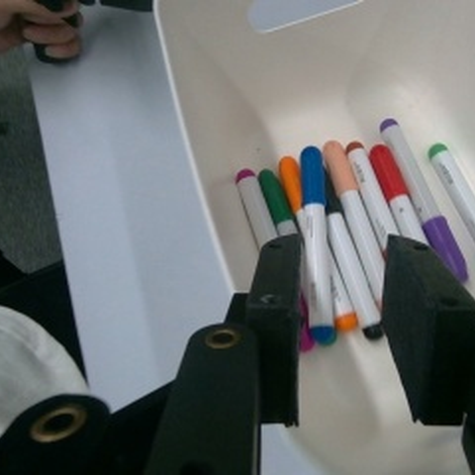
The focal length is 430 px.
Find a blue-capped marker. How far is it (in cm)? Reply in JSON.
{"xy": [317, 252], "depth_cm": 28.9}
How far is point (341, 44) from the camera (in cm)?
30.3
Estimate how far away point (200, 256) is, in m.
0.319
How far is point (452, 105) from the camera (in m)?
0.316
